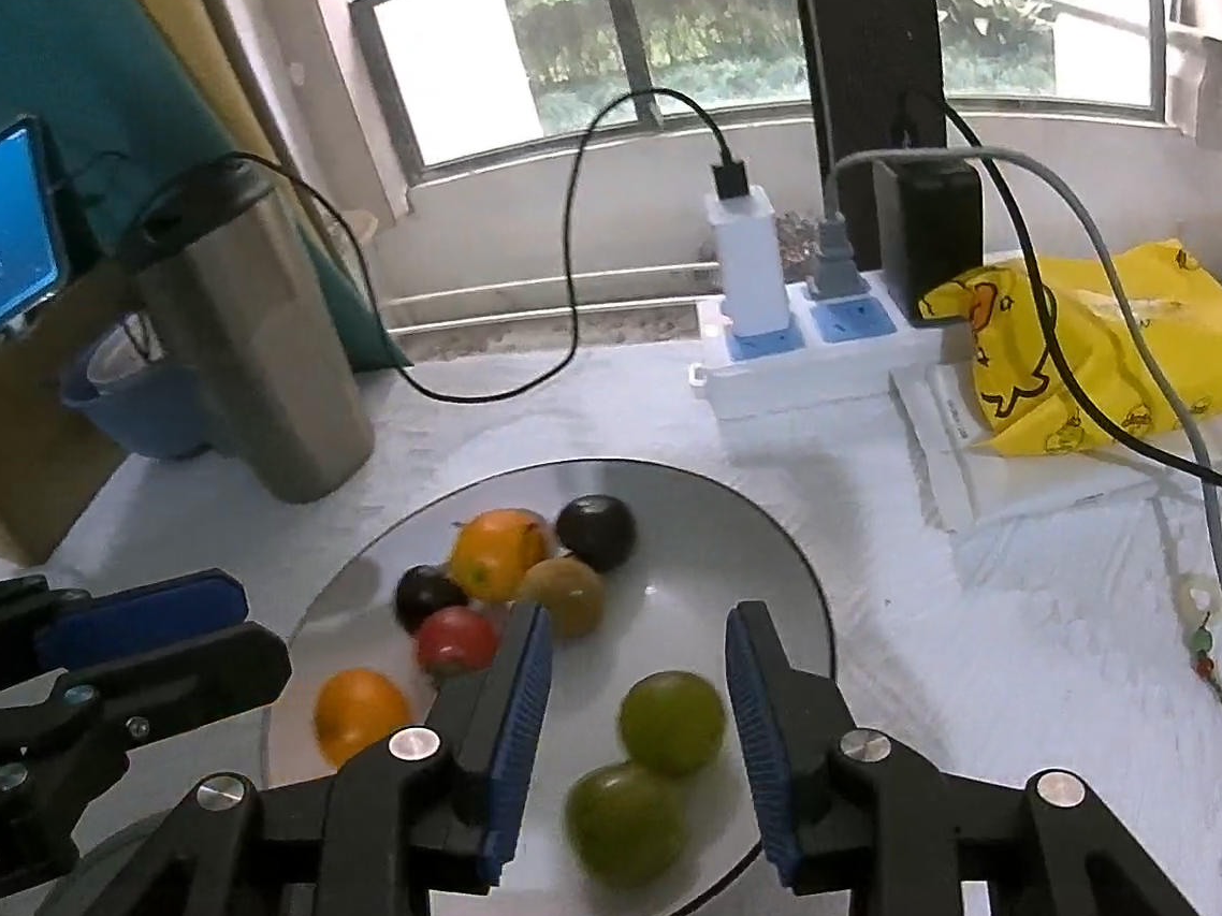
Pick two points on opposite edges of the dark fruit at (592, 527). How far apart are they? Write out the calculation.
Actual size ≈ 2.8 cm
Opposite edges: (562, 509), (634, 551)
Size in the image = √((634 - 562)² + (551 - 509)²) = 83 px
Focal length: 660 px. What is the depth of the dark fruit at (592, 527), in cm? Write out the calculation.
Depth = focal length · actual size / size in the image = 660 · 2.8 / 83 = 22.3 cm
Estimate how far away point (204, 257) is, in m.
0.227
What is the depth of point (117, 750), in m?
0.087
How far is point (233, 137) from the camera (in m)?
0.286
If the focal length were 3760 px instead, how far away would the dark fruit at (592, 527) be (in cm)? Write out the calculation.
Depth = focal length · actual size / size in the image = 3760 · 2.8 / 83 = 126.8 cm
